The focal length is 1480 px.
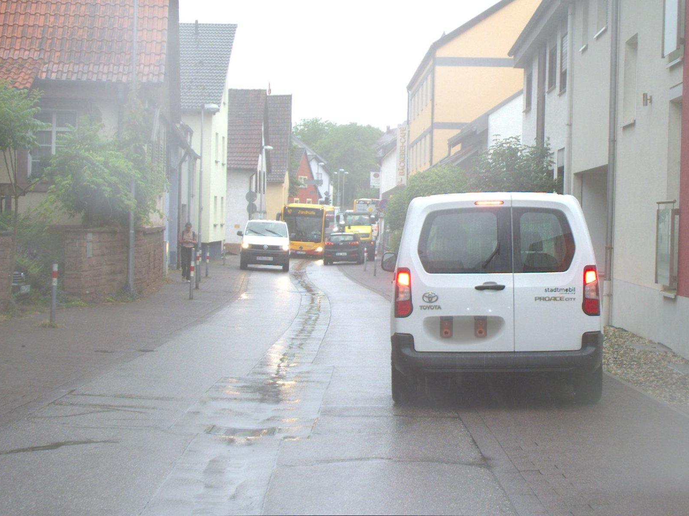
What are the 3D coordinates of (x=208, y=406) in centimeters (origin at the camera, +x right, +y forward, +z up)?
(-115, 1246, -124)

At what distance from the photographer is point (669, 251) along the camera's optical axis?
19.1 m

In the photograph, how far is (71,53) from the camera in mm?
29425

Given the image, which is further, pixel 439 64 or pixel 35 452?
pixel 439 64

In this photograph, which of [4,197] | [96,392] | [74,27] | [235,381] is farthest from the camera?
[74,27]

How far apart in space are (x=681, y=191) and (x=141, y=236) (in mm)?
12464

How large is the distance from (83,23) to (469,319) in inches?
782

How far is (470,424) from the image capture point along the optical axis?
38.6 ft

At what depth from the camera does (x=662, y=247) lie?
20.0 metres

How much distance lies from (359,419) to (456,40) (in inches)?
2093

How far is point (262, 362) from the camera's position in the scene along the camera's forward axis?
1671 cm

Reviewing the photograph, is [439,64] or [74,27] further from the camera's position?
[439,64]

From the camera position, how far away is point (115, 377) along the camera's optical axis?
14.1 meters

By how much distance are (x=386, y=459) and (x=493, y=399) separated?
255cm

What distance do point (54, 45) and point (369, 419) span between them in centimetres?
1962

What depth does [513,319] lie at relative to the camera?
11853 millimetres

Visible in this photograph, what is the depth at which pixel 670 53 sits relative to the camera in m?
19.6

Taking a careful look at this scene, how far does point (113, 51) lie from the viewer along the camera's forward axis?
29489mm

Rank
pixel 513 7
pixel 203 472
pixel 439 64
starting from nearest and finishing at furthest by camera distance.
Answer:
pixel 203 472
pixel 513 7
pixel 439 64

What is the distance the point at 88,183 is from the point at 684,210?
1228 cm

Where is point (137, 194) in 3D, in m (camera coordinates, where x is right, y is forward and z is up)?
(-3.84, 27.28, 1.18)

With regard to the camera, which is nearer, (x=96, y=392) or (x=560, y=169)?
(x=96, y=392)

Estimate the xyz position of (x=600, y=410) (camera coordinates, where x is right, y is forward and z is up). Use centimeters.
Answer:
(210, 1211, -125)
